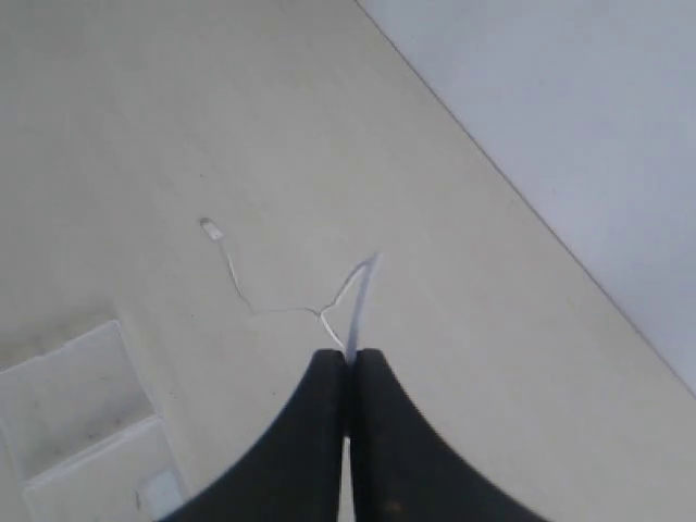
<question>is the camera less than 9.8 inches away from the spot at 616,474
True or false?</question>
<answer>False</answer>
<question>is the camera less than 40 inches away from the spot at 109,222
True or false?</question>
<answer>True</answer>
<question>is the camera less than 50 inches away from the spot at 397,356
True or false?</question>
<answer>True</answer>
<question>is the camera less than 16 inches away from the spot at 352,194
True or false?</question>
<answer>False</answer>
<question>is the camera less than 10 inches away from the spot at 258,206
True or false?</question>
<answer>False</answer>
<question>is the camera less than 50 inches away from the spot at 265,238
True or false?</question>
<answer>True</answer>
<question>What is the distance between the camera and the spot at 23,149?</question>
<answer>21.8 inches</answer>
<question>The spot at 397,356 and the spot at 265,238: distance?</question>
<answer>6.9 inches</answer>
